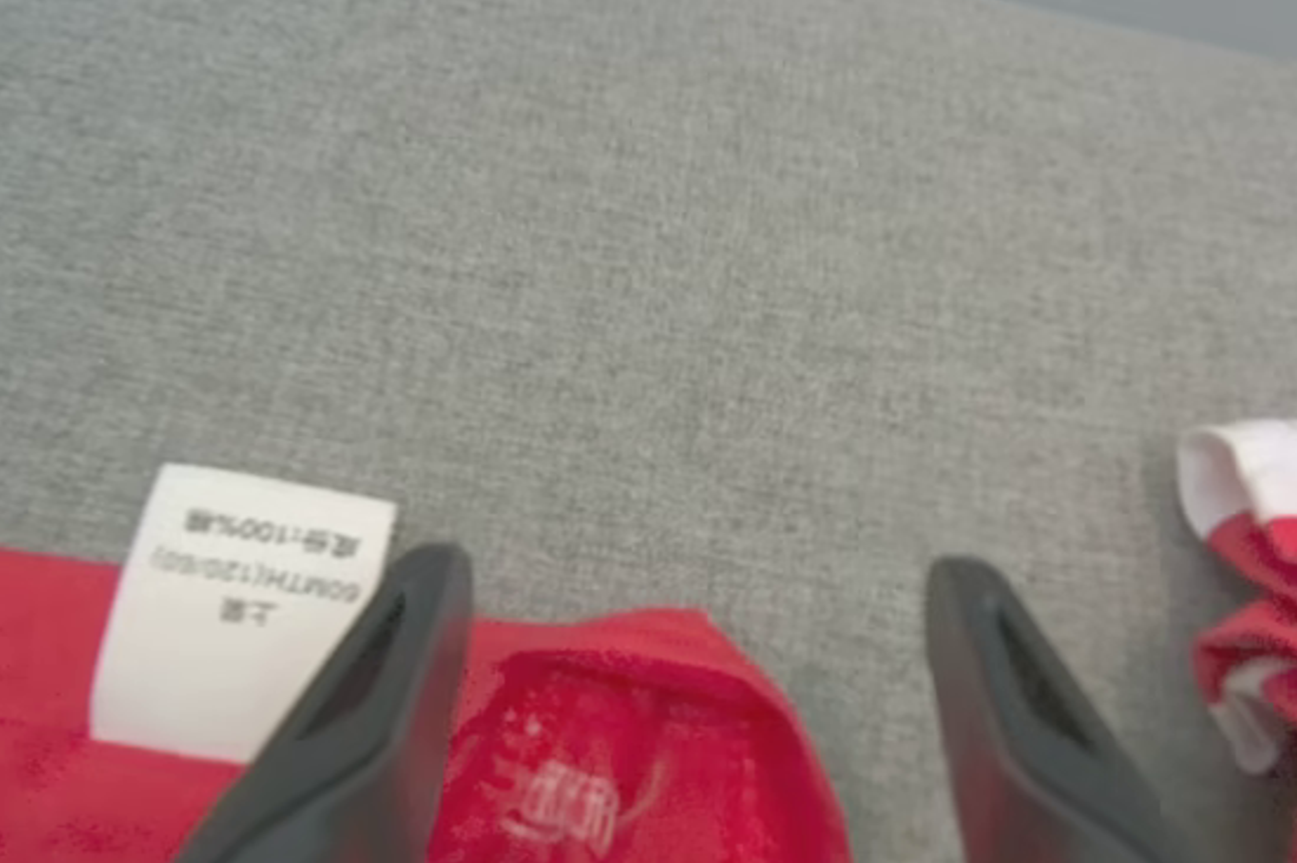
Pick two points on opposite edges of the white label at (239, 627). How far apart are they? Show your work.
Physical span ≈ 3.2 cm
Opposite edges: (213, 757), (269, 480)
Apparent span = √((269 - 213)² + (757 - 480)²) = 283 px
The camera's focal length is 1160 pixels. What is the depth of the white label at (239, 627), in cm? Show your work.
Depth = focal length · physical span / apparent span = 1160 · 3.2 / 283 = 13.1 cm
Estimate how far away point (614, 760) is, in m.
0.122
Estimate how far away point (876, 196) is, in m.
0.180
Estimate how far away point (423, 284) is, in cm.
15.9
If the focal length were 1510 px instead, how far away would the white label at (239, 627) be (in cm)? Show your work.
Depth = focal length · physical span / apparent span = 1510 · 3.2 / 283 = 17.1 cm
